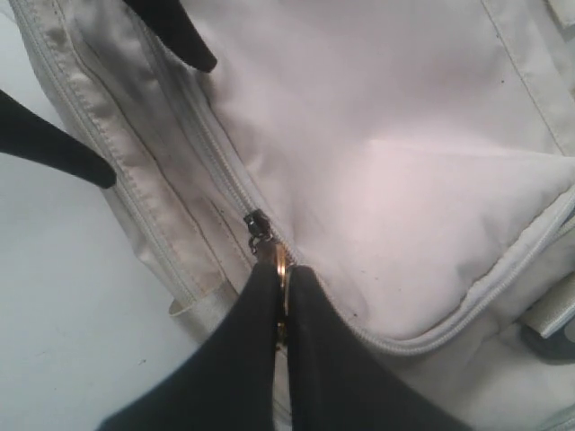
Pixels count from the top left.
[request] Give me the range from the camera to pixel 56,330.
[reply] Approximately 32.7 centimetres
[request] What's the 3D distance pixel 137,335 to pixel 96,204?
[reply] Approximately 10.4 centimetres
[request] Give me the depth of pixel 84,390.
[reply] Approximately 32.4 centimetres
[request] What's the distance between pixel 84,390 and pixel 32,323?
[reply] Approximately 6.1 centimetres
